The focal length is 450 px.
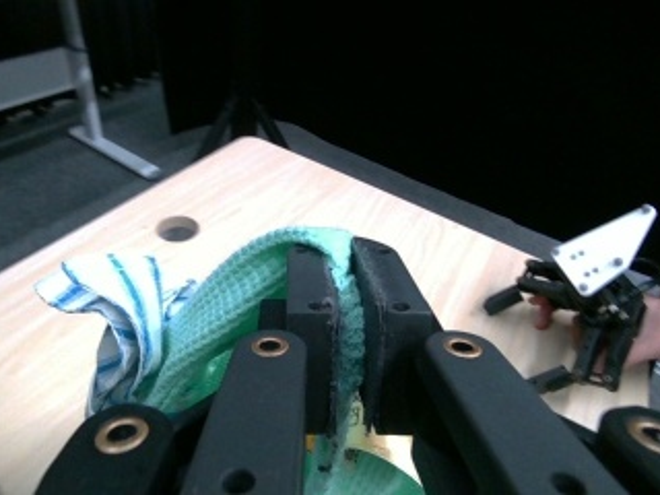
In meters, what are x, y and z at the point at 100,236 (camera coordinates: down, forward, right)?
(-0.013, 0.498, -0.265)

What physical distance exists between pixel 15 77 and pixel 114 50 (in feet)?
2.316

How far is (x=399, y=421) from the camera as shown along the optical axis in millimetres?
82

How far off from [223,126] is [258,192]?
114.7 cm

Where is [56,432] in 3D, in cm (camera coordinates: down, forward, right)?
(14.4, 33.2, -21.3)

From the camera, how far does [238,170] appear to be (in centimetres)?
64.0

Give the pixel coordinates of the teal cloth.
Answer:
(223, 310)

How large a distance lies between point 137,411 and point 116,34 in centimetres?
245.0

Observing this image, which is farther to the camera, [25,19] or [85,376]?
[25,19]

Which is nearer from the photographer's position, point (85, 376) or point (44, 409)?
point (44, 409)

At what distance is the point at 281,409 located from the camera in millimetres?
57

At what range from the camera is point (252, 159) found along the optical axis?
2.191 feet

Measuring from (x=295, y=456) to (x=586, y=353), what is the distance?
1.413 ft

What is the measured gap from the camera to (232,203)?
0.581 metres

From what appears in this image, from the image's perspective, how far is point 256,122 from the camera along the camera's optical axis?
171.3 centimetres

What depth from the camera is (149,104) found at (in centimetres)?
211.0

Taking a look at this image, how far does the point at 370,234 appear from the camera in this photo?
577mm

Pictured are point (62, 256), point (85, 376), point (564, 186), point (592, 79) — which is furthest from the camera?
point (564, 186)
